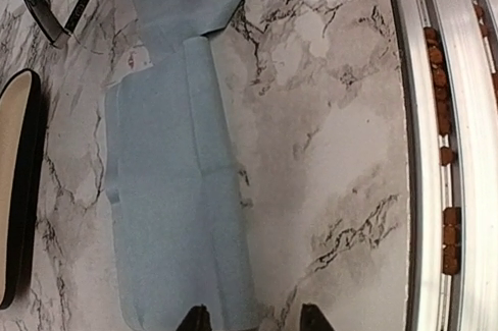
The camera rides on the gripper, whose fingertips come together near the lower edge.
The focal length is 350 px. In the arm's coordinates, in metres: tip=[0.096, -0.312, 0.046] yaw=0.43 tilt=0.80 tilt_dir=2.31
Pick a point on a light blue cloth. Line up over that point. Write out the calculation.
Light blue cloth: at (180, 241)
Going straight down, the gripper lands at: (283, 302)
Gap right in the picture: about -0.046 m
Gap up in the picture: about 0.025 m
Picture right, in the arm's axes = (cos(yaw), sin(yaw)) = (cos(0.43), sin(0.43)) = (0.909, 0.417)
Picture up, in the arm's axes = (-sin(yaw), cos(yaw)) = (-0.417, 0.909)
Move = gap right * picture right + gap up * picture up = -0.046 * (0.909, 0.417) + 0.025 * (-0.417, 0.909) = (-0.052, 0.004) m
New position = tip + move = (0.096, -0.312) + (-0.052, 0.004) = (0.044, -0.308) m
Length of the move = sqrt((-0.052)^2 + 0.004^2) = 0.052 m
Lined up before moving (within 0.02 m)? 0.052 >= 0.02, so no
